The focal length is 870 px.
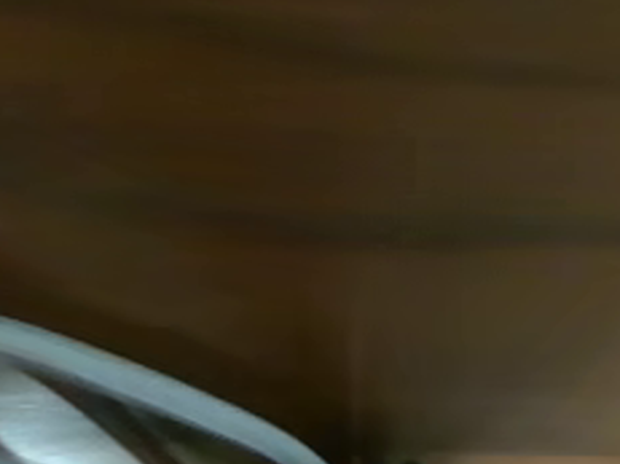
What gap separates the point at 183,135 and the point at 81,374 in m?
0.025

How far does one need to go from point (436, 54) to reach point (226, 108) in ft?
0.062

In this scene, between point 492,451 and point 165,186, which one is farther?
point 492,451

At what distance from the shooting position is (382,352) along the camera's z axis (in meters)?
0.090

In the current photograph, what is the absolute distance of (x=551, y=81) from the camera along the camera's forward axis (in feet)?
0.263

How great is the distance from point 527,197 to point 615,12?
0.019 meters

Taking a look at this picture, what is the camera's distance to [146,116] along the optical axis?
73 mm

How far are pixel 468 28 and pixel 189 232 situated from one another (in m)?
0.030

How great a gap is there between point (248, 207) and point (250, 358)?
1.6 cm

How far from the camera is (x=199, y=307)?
0.082 m

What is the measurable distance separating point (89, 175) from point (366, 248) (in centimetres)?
2.6

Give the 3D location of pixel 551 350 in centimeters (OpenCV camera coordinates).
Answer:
(2.7, 1.3, 9.5)

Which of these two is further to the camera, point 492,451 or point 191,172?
point 492,451

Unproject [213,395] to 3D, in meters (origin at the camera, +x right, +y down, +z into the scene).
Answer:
(-0.010, 0.016, 0.087)

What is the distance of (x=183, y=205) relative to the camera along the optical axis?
77mm

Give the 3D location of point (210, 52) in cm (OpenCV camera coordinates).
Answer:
(-0.8, -1.5, 7.2)

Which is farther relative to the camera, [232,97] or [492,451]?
[492,451]

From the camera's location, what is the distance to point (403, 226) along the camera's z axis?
0.084 metres

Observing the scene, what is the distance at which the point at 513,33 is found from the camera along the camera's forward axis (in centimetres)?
7.7

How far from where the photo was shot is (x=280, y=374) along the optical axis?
8.8 cm

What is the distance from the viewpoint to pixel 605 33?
0.259 ft
